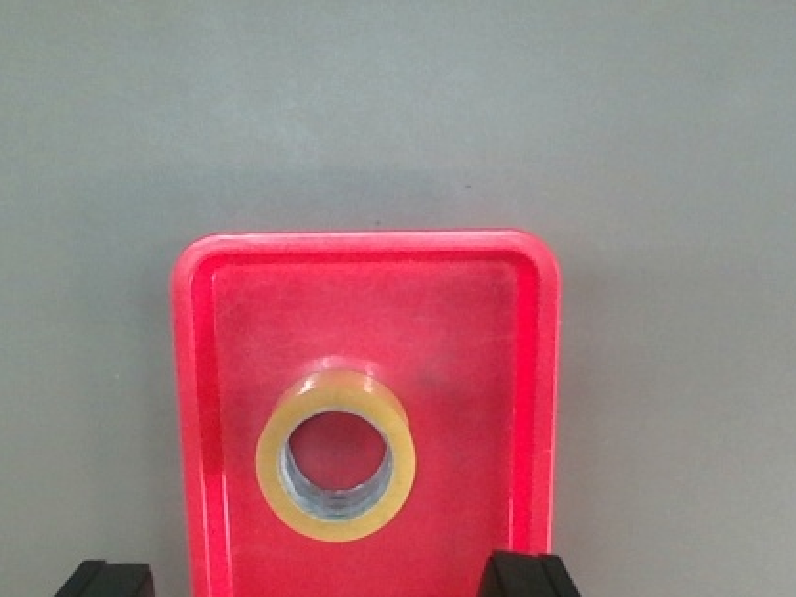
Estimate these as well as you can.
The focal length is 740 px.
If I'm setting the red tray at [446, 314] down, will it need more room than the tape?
yes

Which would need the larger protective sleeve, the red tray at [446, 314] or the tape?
the red tray

